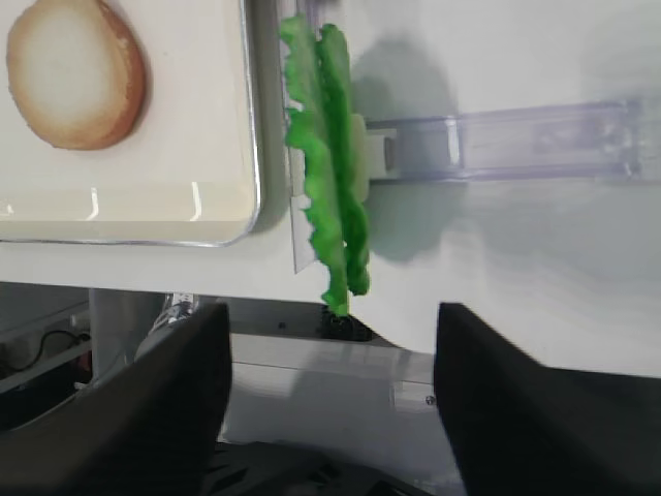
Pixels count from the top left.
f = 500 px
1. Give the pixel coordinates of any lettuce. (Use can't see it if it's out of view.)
x=331, y=166
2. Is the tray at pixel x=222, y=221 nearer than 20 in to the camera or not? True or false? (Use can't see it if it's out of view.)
true
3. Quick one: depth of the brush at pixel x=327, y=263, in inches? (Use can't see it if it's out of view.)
can't see it
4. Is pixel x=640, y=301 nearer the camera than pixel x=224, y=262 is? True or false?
true
